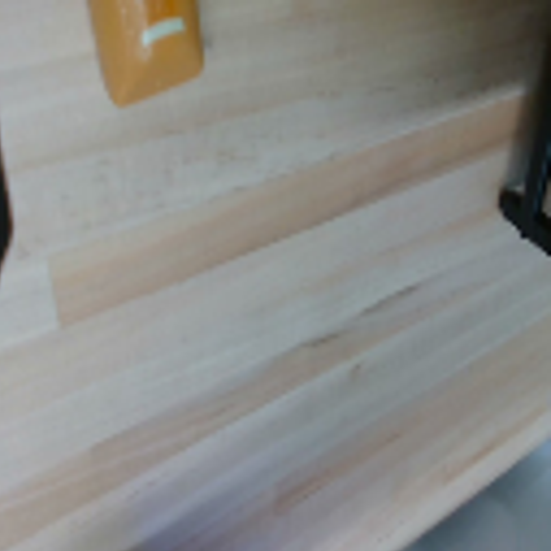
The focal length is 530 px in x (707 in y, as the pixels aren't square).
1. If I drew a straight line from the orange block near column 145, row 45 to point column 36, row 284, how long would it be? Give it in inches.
Around 4 in.
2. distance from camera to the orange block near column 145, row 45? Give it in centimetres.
It's about 24 cm away.
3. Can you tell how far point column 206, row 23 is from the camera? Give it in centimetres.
I'd estimate 28 cm.
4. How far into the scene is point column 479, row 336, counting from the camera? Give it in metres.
Looks like 0.53 m.
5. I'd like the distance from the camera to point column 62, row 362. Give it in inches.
Roughly 12 in from the viewpoint.
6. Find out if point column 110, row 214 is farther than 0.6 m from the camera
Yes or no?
No
